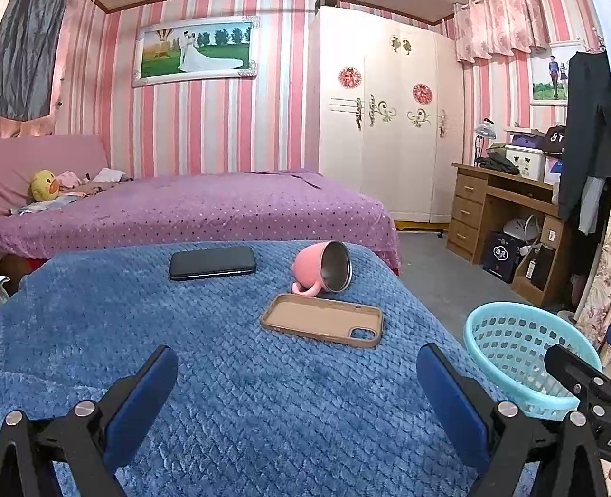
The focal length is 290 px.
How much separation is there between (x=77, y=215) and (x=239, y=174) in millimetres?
1534

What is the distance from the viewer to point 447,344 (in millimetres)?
322

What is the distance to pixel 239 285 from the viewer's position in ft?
1.50

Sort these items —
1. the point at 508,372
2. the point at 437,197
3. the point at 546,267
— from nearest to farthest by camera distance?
the point at 508,372
the point at 546,267
the point at 437,197

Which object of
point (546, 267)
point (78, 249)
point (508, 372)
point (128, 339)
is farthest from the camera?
point (546, 267)

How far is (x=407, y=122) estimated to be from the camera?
251.6 cm

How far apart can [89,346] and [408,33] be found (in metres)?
3.28

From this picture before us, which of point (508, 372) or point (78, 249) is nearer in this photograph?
point (508, 372)

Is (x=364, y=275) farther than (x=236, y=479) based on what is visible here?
Yes

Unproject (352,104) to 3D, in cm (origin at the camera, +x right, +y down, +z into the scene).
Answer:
(42.0, -128.7, 237.7)

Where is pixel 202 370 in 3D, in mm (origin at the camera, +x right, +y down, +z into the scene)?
(-107, 126, 273)

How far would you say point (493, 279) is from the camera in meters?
1.79

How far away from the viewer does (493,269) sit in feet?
6.07

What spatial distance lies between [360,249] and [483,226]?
1.83 metres

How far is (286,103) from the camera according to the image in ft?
9.31

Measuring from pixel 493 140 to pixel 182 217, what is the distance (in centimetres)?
270.2

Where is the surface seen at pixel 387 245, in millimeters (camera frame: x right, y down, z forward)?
(351, -16, 1231)

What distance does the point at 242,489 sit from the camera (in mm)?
154

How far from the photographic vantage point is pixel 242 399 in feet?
0.79

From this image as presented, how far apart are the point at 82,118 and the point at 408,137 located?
3.28 m

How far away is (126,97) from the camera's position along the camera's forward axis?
2428 mm

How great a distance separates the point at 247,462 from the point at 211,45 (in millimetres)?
3371

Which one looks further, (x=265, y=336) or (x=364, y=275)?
(x=364, y=275)
